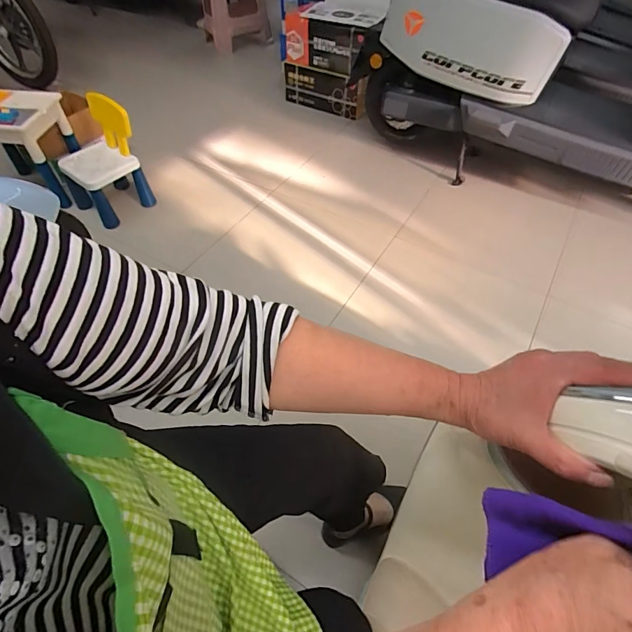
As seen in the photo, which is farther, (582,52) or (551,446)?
(582,52)

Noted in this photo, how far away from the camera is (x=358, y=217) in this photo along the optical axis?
1.747 metres

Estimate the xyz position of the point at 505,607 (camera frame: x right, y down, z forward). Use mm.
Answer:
(103, 159, 222)

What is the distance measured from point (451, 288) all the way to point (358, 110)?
4.308ft

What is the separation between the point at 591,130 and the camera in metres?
1.544

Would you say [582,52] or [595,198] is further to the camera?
[582,52]

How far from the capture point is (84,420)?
254mm

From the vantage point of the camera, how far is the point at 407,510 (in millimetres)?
656

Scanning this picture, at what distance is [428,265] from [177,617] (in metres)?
1.383

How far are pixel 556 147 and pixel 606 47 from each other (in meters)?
0.946

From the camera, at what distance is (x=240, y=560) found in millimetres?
483

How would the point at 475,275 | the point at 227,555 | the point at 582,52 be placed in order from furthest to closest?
the point at 582,52
the point at 475,275
the point at 227,555

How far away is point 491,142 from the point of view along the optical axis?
1.706m

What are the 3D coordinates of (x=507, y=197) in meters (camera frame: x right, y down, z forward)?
(0.850, -0.527, 1.818)

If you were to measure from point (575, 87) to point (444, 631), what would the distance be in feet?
6.772

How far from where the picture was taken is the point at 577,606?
0.683 feet

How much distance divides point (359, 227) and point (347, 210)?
0.140 m

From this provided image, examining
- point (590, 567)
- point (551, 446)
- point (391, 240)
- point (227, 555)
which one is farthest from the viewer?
point (391, 240)

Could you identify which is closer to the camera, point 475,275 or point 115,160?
point 475,275

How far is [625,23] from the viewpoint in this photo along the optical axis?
2.034 metres

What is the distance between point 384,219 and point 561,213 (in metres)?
0.749

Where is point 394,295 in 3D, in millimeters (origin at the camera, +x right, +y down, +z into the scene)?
(288, -75, 1496)

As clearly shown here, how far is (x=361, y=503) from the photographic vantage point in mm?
827
